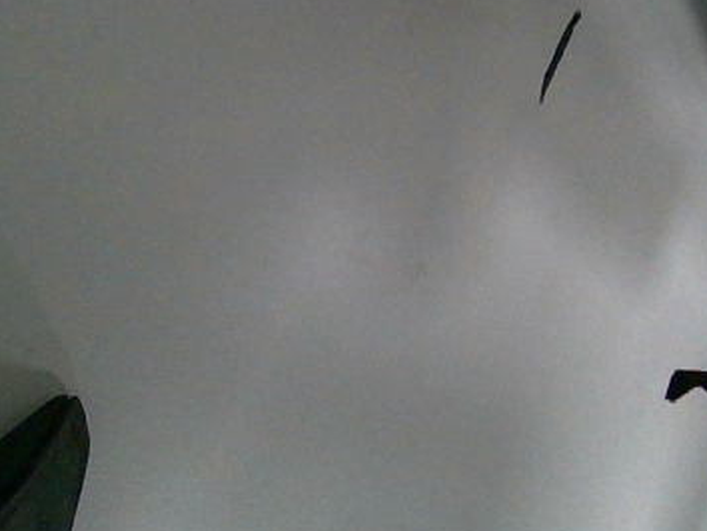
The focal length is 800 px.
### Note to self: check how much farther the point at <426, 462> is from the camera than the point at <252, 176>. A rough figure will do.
52mm.

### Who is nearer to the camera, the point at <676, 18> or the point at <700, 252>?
The point at <676, 18>.

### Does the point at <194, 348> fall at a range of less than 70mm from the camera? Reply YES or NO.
NO.

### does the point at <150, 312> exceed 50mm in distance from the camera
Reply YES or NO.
YES.

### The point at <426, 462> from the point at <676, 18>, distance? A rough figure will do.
139mm.

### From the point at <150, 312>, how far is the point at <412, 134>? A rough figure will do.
58mm.

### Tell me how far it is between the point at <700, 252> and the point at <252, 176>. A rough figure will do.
207mm.

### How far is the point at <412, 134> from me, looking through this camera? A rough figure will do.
140mm.

